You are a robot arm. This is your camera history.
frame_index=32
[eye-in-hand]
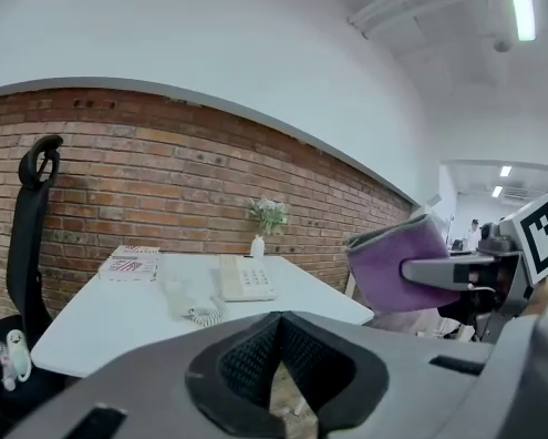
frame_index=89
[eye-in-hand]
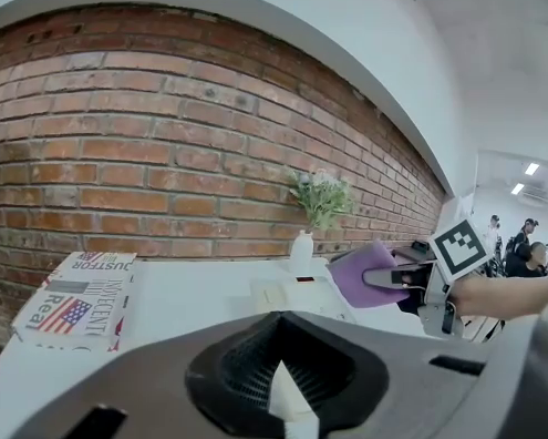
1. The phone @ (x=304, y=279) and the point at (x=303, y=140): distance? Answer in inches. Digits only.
16.9
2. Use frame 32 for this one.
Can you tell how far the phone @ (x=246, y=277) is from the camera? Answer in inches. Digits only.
19.3
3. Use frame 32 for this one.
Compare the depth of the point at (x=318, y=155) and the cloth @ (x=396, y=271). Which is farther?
point at (x=318, y=155)
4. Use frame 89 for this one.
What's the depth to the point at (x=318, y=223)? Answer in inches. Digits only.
18.4
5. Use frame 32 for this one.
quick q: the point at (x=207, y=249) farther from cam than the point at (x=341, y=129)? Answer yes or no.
no
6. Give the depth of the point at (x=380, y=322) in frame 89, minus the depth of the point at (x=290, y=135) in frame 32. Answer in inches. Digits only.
-22.7
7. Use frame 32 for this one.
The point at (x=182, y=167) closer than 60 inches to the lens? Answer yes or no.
yes
